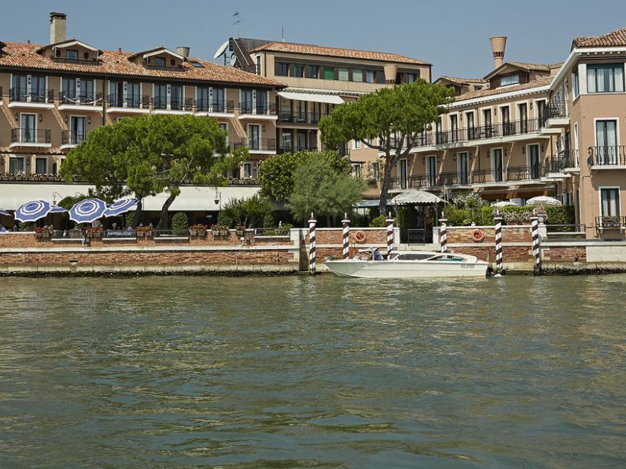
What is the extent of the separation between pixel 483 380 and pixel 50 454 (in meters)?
6.92

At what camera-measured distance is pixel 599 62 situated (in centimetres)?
4015

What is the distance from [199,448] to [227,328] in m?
10.7

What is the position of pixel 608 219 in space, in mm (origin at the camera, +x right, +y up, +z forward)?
(12042, 659, 39797)

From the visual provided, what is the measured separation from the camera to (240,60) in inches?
2727

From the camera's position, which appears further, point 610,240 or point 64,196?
point 64,196

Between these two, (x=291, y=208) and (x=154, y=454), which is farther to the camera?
(x=291, y=208)

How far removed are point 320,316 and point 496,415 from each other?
11.7 metres

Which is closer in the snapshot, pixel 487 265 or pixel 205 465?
pixel 205 465

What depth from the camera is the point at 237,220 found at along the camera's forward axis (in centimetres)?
4875

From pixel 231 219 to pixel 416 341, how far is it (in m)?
30.7

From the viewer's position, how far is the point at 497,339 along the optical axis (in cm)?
1946

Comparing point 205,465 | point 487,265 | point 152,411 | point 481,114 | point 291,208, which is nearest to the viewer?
point 205,465

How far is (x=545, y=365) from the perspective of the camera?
1622 cm

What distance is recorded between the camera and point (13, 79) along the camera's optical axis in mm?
53862

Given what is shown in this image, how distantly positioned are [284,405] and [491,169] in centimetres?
4316

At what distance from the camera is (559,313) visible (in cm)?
2406

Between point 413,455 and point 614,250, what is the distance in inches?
1151

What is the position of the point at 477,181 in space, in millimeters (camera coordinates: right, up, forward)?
(9367, 3081, 55152)

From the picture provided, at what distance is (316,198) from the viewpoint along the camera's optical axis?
151 feet

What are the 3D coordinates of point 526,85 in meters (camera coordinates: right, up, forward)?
(11.91, 8.38, 53.55)

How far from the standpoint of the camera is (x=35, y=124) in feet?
178

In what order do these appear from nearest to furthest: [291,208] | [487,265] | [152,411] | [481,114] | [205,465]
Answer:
[205,465], [152,411], [487,265], [291,208], [481,114]
